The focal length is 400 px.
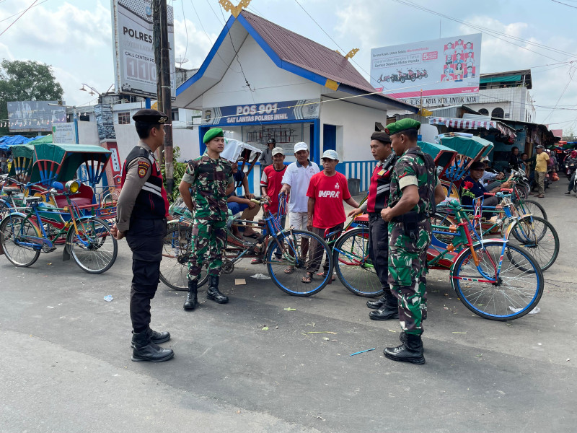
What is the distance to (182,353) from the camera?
3412mm

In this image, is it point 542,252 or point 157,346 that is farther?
point 542,252

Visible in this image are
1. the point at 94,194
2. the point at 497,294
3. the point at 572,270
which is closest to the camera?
the point at 497,294

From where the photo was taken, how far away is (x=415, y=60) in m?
27.5

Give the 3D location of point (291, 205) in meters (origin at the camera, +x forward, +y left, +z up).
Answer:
(5.84, -0.05, 0.16)

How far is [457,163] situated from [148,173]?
6.69 meters

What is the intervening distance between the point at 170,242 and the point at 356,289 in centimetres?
250

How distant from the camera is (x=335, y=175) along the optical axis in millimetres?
5188

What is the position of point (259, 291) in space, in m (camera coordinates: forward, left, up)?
(5.03, 0.36, -0.94)

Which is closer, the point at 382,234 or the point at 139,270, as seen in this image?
the point at 139,270

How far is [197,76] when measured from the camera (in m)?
13.1

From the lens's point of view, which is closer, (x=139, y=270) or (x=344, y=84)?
(x=139, y=270)

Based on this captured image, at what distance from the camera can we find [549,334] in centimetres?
376

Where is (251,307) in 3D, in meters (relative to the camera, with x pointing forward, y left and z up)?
(4.50, 0.42, -1.01)

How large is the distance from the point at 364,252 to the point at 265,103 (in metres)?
9.21

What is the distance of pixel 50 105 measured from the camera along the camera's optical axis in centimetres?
3684

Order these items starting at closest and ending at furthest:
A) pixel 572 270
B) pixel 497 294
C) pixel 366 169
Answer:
pixel 497 294
pixel 572 270
pixel 366 169

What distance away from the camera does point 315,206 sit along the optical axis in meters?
5.24

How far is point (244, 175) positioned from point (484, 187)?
4.40 metres

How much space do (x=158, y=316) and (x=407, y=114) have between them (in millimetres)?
16812

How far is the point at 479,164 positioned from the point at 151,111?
608 cm

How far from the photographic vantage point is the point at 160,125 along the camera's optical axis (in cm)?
338

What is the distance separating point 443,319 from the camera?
13.6 feet
